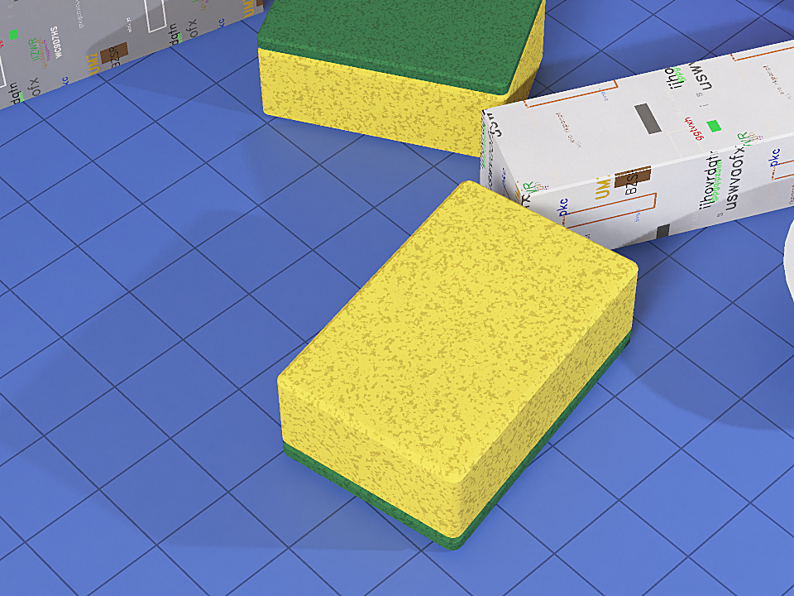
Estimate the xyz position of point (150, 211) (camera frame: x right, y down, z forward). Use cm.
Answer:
(-8.8, -3.1, 75.8)

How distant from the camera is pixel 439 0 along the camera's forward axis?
2.524 ft

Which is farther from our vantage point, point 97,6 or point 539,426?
point 97,6

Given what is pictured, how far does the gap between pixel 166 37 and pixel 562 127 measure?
170 millimetres

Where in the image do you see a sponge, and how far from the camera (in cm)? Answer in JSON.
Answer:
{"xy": [457, 362], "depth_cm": 66.2}

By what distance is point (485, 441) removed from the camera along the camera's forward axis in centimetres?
64.2

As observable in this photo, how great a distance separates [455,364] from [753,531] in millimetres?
108

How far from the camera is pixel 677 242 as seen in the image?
74.5 cm

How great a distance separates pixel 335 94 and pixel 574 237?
0.398 ft

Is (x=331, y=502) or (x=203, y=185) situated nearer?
(x=331, y=502)

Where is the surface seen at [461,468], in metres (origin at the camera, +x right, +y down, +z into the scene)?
(0.019, 0.051, 0.635)

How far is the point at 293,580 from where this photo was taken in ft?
2.15

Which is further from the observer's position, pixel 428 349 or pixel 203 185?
pixel 203 185

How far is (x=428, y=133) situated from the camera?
76.9 cm

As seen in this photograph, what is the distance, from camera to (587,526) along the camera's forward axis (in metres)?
0.67

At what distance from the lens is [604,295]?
67.8 cm

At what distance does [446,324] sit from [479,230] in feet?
0.14

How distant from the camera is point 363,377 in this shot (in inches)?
25.91
